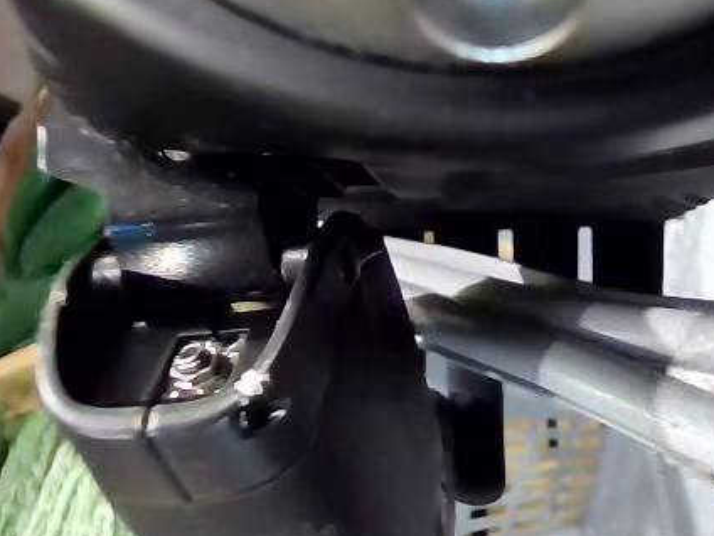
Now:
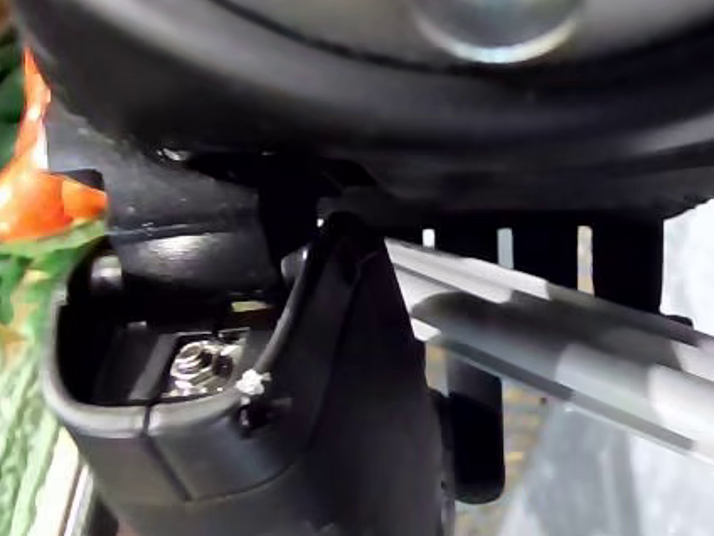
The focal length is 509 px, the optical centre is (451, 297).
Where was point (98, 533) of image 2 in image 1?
out of view
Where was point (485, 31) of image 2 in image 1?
on the gripper
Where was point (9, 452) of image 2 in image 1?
hidden
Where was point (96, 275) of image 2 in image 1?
on the gripper
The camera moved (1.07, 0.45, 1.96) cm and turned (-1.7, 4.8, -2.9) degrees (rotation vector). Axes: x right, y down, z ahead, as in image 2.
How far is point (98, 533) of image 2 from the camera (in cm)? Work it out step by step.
Match in image 1: out of view, so can't triangulate
Depth ≈ 17.5 cm
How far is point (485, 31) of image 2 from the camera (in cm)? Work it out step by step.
Match in image 1: it moves with the camera, so can't triangulate
Depth ≈ 4.9 cm
